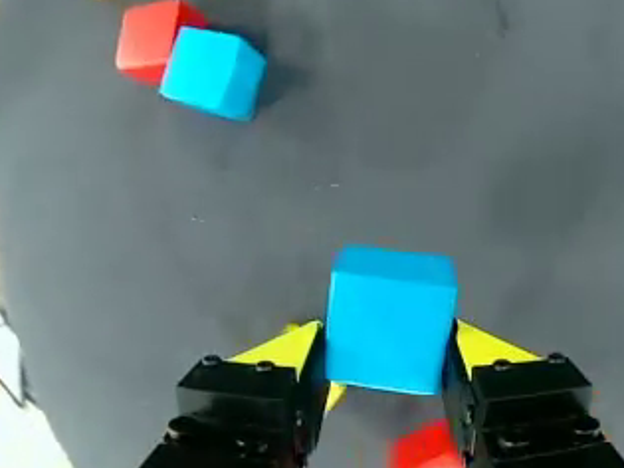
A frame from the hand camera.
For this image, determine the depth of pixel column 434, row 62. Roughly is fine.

16 centimetres

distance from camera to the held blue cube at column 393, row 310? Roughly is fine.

10 centimetres

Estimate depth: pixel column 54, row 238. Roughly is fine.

21 centimetres

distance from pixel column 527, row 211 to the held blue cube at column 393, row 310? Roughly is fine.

10 centimetres

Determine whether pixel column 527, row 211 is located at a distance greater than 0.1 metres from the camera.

yes

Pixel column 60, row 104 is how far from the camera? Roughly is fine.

21 centimetres

